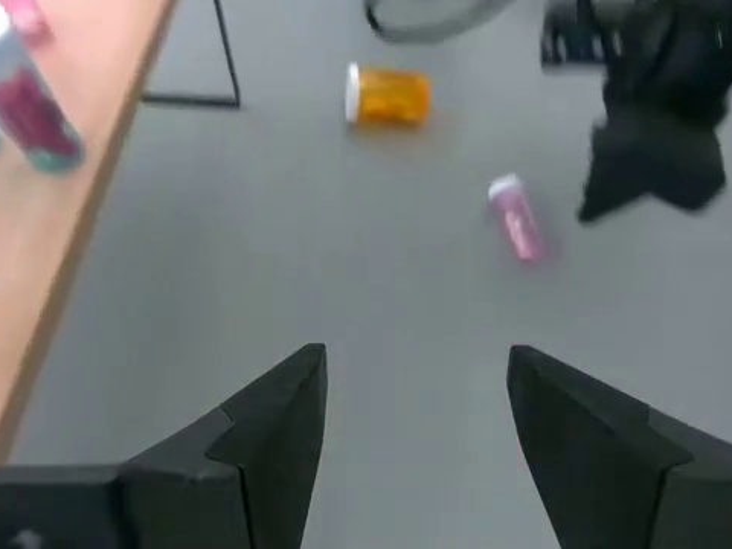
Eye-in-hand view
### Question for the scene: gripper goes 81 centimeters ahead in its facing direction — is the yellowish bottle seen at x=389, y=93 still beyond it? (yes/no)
No.

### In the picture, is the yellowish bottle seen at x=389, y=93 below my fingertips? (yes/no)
No.

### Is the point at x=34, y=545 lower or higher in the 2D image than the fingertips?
The point at x=34, y=545 is lower in the 2D image.

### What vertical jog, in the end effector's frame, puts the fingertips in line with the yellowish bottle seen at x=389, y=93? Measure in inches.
The TCP, moving up or down in the end effector's frame to center on the yellowish bottle seen at x=389, y=93, needs to go 2.4 inches up.

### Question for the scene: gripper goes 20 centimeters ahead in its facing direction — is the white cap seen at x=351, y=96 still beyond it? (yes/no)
Yes.

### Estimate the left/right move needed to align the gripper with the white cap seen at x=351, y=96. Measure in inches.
The lateral offset of the white cap seen at x=351, y=96 from the gripper fingertips is 1.2 inches to the left.

